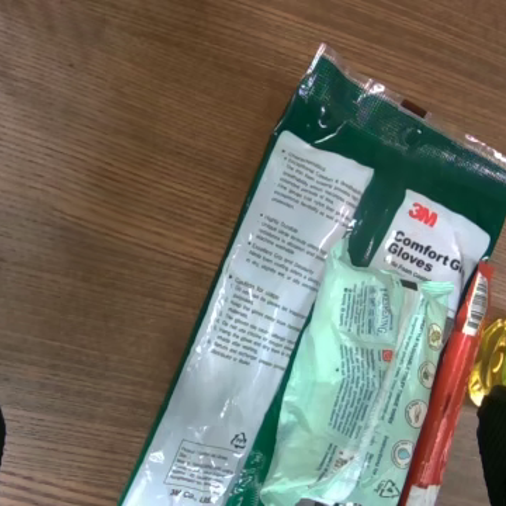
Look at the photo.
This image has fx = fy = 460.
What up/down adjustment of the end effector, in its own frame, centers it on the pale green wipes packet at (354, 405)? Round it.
7 cm down.
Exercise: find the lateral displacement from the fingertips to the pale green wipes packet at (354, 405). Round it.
5 cm to the right.
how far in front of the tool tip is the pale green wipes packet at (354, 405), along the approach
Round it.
8 cm.
